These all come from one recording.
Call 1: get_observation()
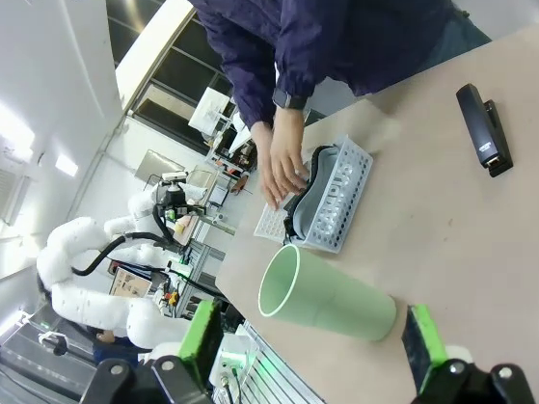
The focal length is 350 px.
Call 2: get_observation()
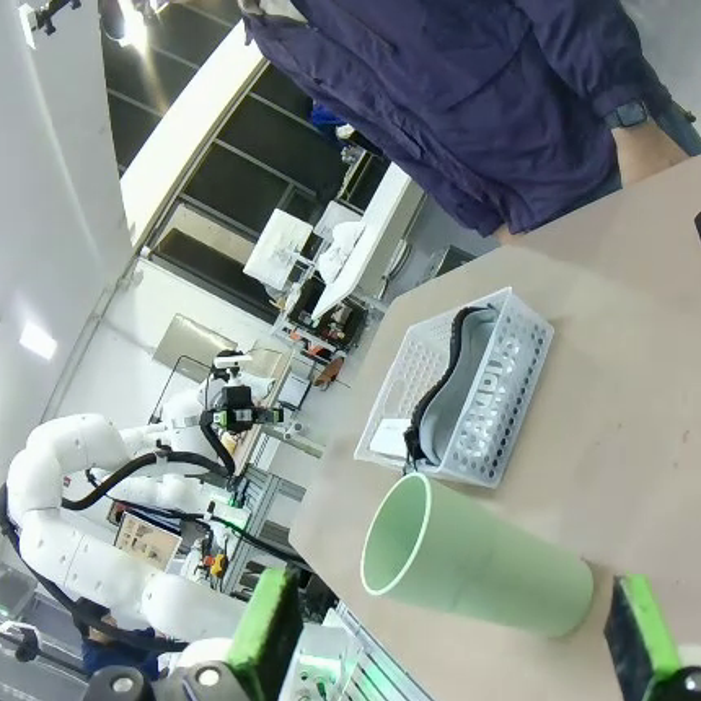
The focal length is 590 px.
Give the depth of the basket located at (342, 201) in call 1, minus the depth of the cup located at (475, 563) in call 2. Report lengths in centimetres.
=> 24.1
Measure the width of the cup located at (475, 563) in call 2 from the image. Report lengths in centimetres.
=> 7.4
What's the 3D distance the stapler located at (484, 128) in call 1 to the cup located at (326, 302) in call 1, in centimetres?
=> 26.8
